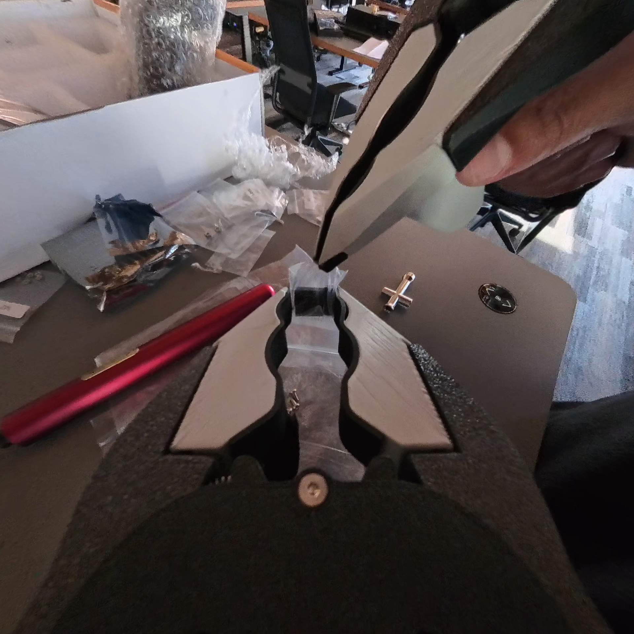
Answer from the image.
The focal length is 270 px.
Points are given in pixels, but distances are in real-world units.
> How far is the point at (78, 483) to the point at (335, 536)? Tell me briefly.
16.6 cm or so.
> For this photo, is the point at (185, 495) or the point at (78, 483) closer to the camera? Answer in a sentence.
The point at (185, 495) is closest.
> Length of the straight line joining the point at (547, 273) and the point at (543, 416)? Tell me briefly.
Roughly 16.4 cm.
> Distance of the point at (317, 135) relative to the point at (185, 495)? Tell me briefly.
Around 253.5 cm.
